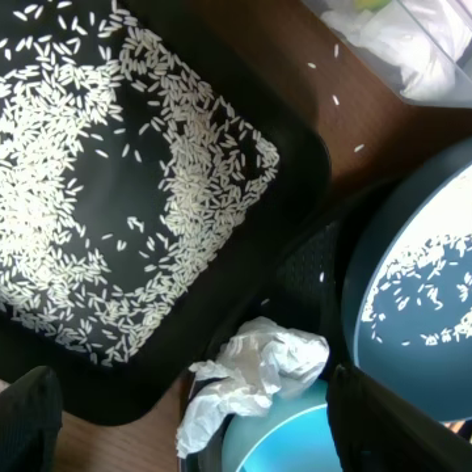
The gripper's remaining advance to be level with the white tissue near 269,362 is 115 millimetres.
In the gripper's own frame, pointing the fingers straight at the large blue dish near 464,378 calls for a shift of 192 millimetres to the right and 150 millimetres down.
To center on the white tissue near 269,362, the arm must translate right.
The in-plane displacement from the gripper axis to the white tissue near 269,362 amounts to 42 millimetres to the right and 97 millimetres down.
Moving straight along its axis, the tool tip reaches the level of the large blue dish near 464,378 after 157 millimetres.
